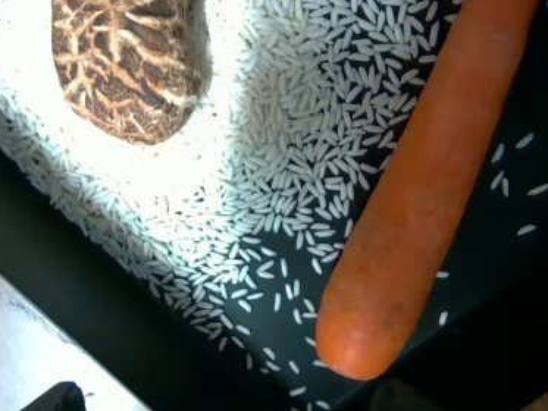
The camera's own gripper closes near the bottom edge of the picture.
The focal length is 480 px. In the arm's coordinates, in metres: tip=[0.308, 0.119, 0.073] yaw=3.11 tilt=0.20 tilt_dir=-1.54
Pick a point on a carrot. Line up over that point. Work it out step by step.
Carrot: at (404, 231)
Spot straight below the gripper: (230, 273)
Offset right in the image ≈ 0.051 m
Offset up in the image ≈ 0.023 m
Image right, in the arm's axes = (cos(yaw), sin(yaw)) = (cos(3.11), sin(3.11)) = (-1.000, 0.032)
Image up, in the arm's axes = (-sin(yaw), cos(yaw)) = (-0.032, -1.000)
Move = offset right × image right + offset up × image up = 0.051 × (-1.000, 0.032) + 0.023 × (-0.032, -1.000) = (-0.052, -0.021) m
Target = tip + move = (0.308, 0.119) + (-0.052, -0.021) = (0.256, 0.098) m
Distance to move = √((-0.052)² + (-0.021)²) = 0.056 m
Already lined up (within 0.02 m)? 0.056 ≥ 0.02, so no
